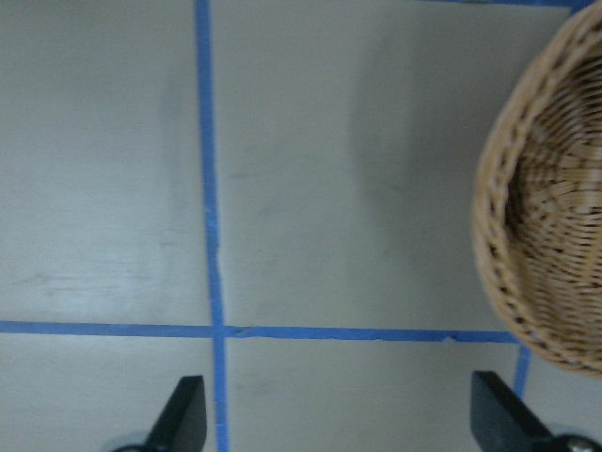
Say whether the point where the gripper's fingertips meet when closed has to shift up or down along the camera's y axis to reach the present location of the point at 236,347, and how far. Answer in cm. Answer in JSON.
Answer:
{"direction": "down", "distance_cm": 3.3}

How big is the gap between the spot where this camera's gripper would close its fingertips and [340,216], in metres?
0.159

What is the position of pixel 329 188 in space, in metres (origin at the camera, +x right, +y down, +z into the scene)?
(0.019, -0.027, 0.299)

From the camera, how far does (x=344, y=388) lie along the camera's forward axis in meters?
0.345

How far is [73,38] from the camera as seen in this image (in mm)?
269

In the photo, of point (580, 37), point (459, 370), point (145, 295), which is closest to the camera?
point (580, 37)

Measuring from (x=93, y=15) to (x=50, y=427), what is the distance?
315mm

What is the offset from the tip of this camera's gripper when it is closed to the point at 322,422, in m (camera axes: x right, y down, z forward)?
(0.004, 0.100, 0.194)

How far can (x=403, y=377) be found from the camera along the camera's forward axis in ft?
1.125

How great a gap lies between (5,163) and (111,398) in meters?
0.193

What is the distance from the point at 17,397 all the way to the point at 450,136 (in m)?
0.383

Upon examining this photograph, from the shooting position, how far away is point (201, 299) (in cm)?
32.1

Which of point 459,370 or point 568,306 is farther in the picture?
point 459,370

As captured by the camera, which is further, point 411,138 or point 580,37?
point 411,138

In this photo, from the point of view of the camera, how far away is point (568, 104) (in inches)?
11.03

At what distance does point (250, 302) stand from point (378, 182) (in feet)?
0.417

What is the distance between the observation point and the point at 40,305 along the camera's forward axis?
322 mm

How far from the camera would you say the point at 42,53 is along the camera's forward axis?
0.272 m

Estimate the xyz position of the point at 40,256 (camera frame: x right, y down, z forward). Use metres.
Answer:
(-0.186, 0.021, 0.311)

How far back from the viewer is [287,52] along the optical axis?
27.3cm

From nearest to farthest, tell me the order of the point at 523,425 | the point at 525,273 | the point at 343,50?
1. the point at 523,425
2. the point at 343,50
3. the point at 525,273

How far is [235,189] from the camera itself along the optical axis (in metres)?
0.298

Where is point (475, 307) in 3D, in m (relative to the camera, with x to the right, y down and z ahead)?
(0.129, 0.060, 0.326)

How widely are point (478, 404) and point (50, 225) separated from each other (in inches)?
11.43

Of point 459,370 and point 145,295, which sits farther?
point 459,370

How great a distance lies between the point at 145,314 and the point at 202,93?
16.5 centimetres

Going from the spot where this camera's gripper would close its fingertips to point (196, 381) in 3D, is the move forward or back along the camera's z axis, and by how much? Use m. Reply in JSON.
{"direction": "back", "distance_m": 0.020}
